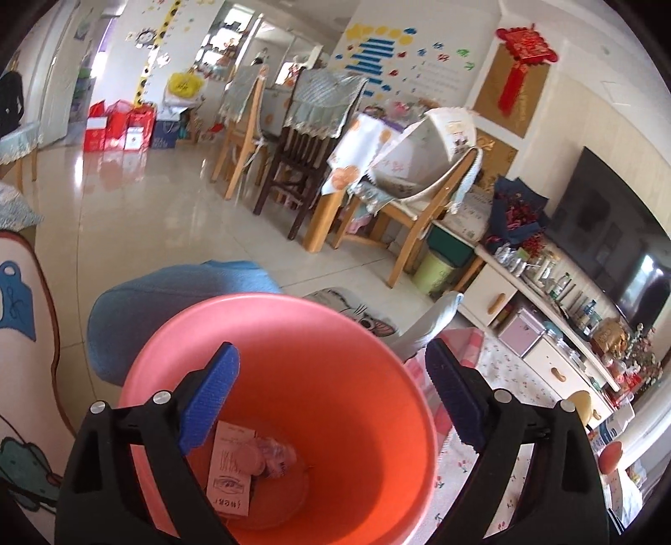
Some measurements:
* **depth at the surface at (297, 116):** 111.1 cm.
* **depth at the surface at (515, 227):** 113.2 cm.
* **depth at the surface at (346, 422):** 22.9 cm.
